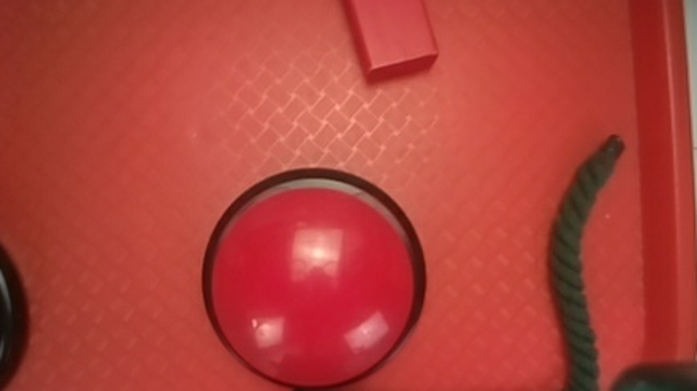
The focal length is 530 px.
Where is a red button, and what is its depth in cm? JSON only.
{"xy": [313, 265], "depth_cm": 17.2}
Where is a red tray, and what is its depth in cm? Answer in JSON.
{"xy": [138, 45], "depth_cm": 19.6}
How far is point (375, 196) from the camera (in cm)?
19.1
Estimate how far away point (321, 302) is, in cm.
17.3
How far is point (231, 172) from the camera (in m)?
0.202
